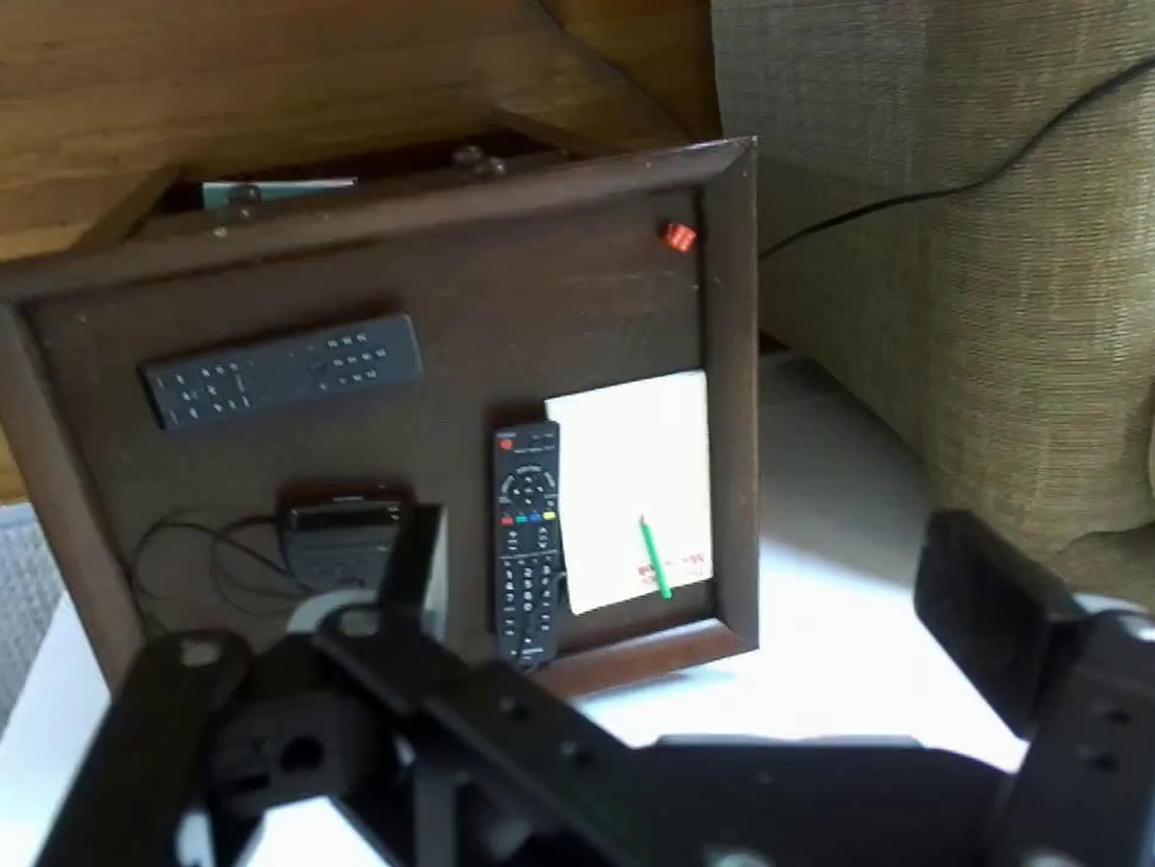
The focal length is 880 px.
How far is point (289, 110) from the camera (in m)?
1.176
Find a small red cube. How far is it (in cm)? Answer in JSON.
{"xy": [679, 235], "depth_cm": 62.0}
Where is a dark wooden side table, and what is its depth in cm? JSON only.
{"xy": [734, 301], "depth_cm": 64.0}
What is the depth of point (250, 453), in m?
0.615
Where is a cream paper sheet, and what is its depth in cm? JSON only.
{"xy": [634, 458], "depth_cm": 67.5}
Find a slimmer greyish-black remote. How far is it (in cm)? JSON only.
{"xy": [285, 370], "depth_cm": 58.9}
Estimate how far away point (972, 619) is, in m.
0.141
